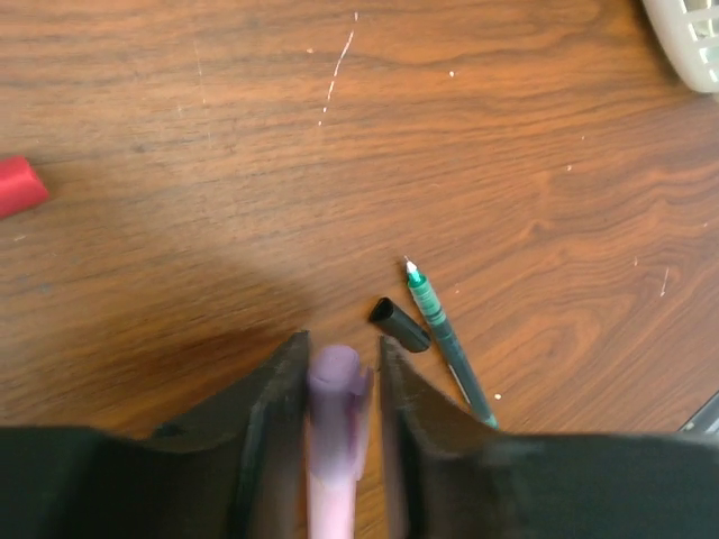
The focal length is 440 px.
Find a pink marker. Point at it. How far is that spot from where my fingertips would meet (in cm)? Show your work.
Where the fingertips would meet: at (342, 345), depth ~ 14.8 cm
Pink marker: at (340, 384), depth ~ 12.3 cm
Ahead = object depth - fingertip depth = 12.3 - 14.8 = -2.5 cm
Right of the fingertips ~ 0.1 cm
Down from the fingertips ~ 0.7 cm
Total distance = sqrt(ahead**2 + right**2 + down**2) = sqrt((-2.5)**2 + 0.1**2 + 0.7**2) = 2.6 cm
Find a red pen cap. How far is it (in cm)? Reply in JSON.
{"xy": [24, 191], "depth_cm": 11.0}
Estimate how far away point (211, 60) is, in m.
0.136
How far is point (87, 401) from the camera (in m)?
0.132
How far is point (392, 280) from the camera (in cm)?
19.3
